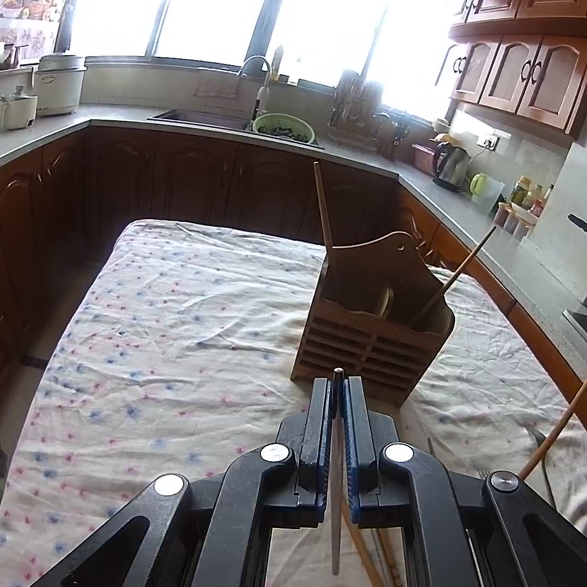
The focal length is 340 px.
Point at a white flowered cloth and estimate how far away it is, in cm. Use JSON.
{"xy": [169, 370], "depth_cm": 34.0}
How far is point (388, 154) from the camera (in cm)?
174.8
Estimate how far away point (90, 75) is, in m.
1.313
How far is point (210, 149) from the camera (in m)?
1.256
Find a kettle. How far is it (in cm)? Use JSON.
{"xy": [450, 158], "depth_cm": 151.6}
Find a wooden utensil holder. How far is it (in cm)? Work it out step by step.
Position in the image: (345, 332)
Endpoints: (313, 296), (449, 335)
Size in the image = √((449 − 313)² + (335 − 296)²) = 141 px
Actual size ≈ 14.5 cm
Distance = focal length × actual size ÷ size in the image = 340 × 14.5 ÷ 141 = 35.0 cm
